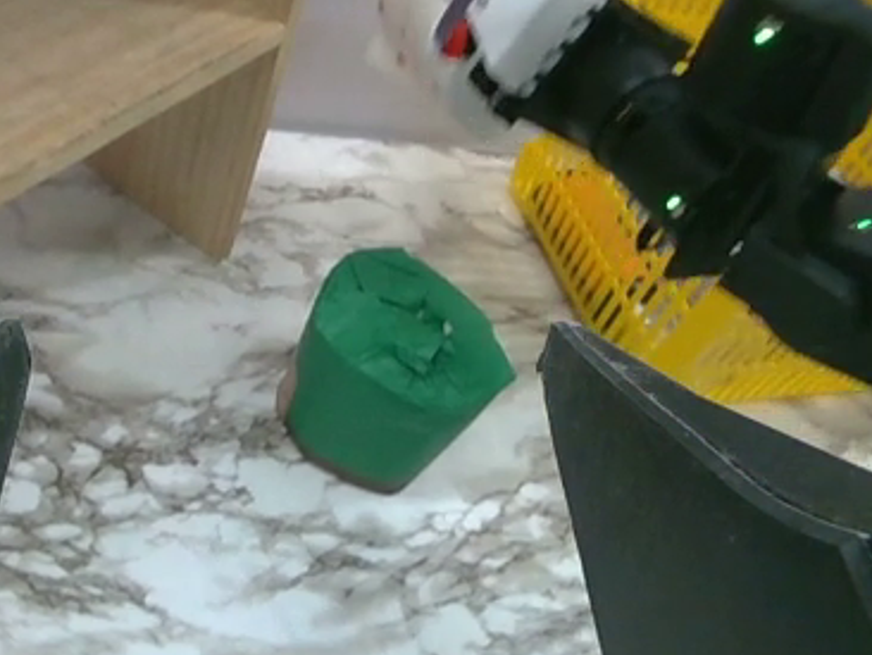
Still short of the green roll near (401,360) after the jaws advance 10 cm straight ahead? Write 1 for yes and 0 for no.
1
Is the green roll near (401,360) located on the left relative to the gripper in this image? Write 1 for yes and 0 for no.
0
